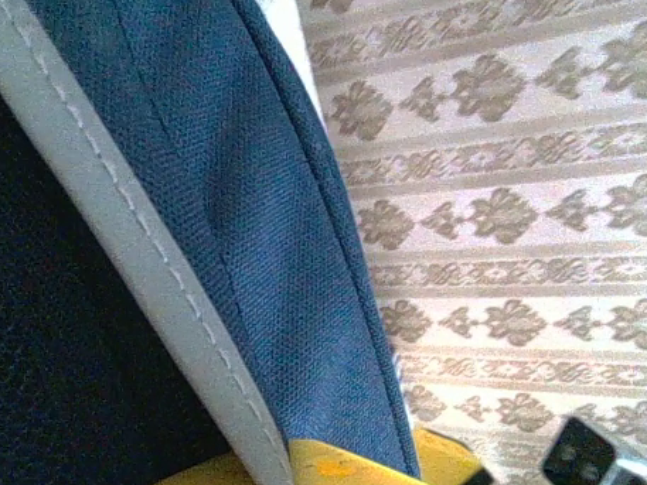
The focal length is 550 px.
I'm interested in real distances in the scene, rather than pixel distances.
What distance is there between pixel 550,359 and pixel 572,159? 25.5 centimeters
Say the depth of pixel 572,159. 58.0 centimeters
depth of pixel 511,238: 64.0 centimeters
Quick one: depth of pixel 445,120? 60.9 centimeters
